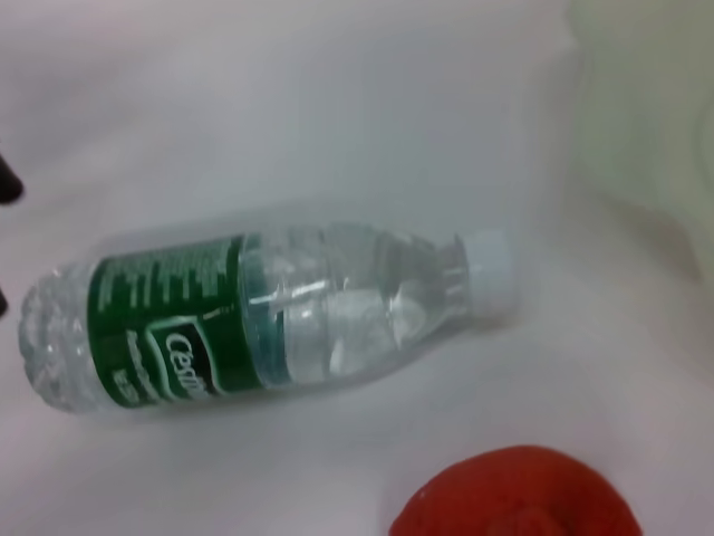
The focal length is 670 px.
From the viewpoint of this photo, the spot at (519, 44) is 32.1 cm away.
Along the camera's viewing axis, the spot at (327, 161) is 31.1 cm out.
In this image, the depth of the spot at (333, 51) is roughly 33.5 cm.
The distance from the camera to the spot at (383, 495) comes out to 25.2 cm.
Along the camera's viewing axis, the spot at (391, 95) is 32.0 cm out.
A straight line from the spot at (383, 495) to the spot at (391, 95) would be 18.0 cm long.
